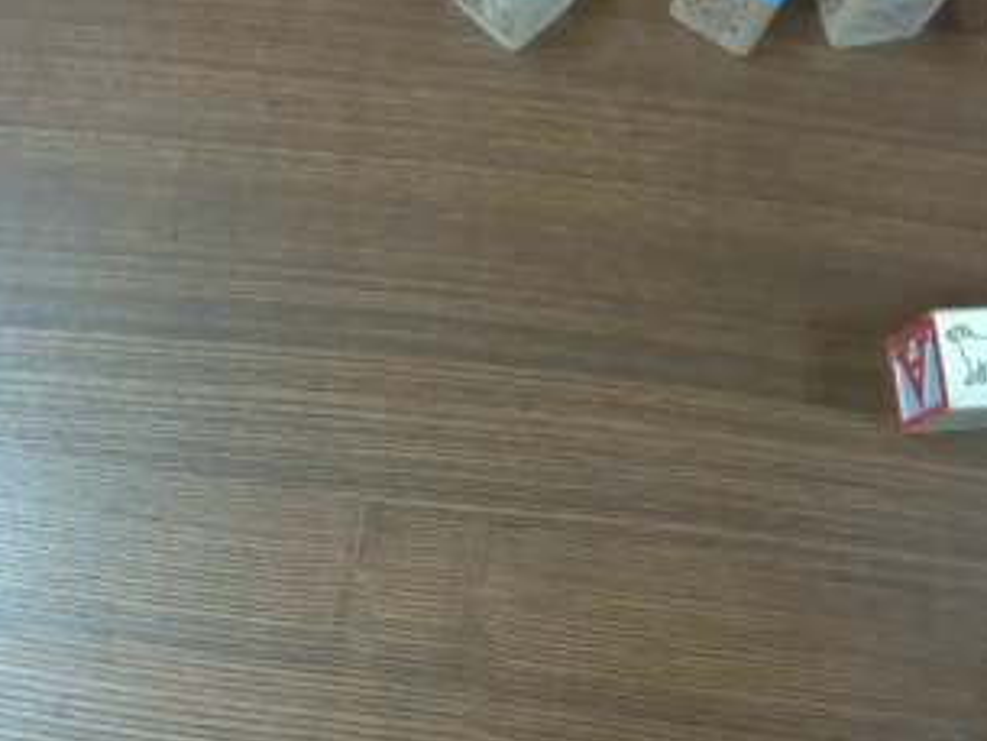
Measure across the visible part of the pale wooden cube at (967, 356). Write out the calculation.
Physical span ≈ 3.3 cm
Edges: (962, 311), (977, 427)
Apparent span = √((977 − 962)² + (427 − 311)²) = 117 px
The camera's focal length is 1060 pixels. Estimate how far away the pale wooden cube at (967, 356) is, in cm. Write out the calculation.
Depth = focal length × physical span ÷ apparent span = 1060 × 3.3 ÷ 117 = 29.9 cm
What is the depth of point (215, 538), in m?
0.311
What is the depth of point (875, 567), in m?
0.309
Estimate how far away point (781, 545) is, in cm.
31.0
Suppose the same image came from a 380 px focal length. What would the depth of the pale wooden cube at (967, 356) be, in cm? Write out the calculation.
Depth = focal length × physical span ÷ apparent span = 380 × 3.3 ÷ 117 = 10.7 cm
